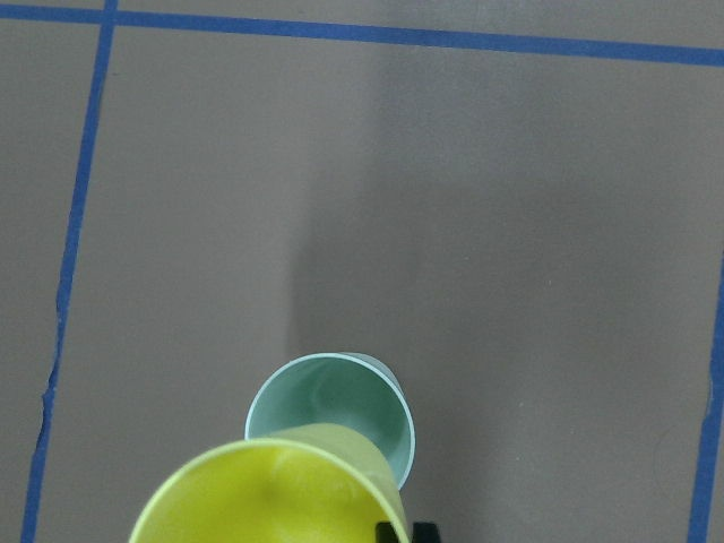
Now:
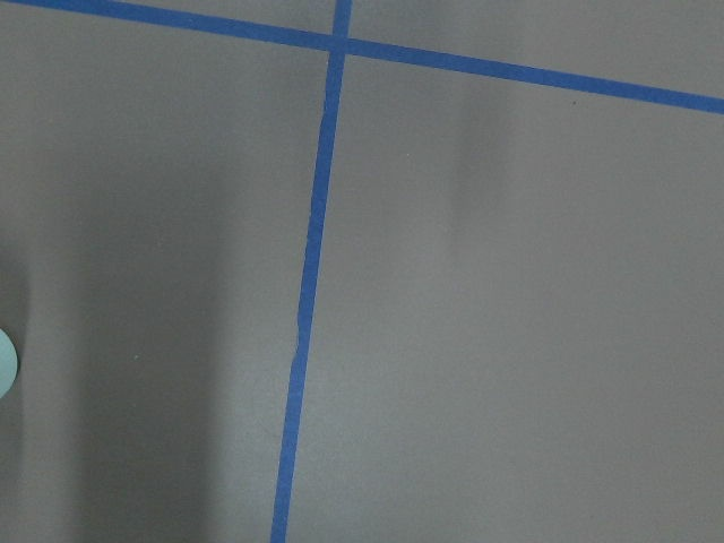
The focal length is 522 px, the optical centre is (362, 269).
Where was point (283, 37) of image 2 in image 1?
[689, 57]
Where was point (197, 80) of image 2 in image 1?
[594, 107]
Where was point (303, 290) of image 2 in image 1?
[716, 334]
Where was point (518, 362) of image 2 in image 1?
out of view
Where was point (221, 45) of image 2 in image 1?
[620, 70]
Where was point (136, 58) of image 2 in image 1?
[529, 88]
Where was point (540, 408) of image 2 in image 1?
out of view
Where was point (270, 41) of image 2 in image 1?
[675, 62]
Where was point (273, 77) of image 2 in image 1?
[678, 99]
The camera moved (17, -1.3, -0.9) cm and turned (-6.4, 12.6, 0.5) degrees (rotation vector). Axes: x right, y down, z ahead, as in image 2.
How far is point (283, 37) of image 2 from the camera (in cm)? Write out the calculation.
Same point in image 1: (689, 57)
Lens distortion: small
Without the rotation = (689, 57) rotated by (6.4, -12.6, -0.5) degrees = (556, 10)
Shift in x = 556 - 283 = 273 px
Pixels from centre = 556 - 362 = 194 px
Depth = (focal length · move right - pixels from centre · move ahead) / shift = (522 · 17 - 194 · (-0.9)) / 273 = (8874 - (-174.6)) / 273 = 9048.6 / 273 = 33.1 cm
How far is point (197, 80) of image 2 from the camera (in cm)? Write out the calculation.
Same point in image 1: (594, 107)
Lens distortion: small
Without the rotation = (594, 107) rotated by (6.4, -12.6, -0.5) degrees = (472, 53)
Shift in x = 472 - 197 = 275 px
Pixels from centre = 472 - 362 = 110 px
Depth = (focal length · move right - pixels from centre · move ahead) / shift = (522 · 17 - 110 · (-0.9)) / 275 = (8874 - (-99)) / 275 = 8973 / 275 = 32.6 cm
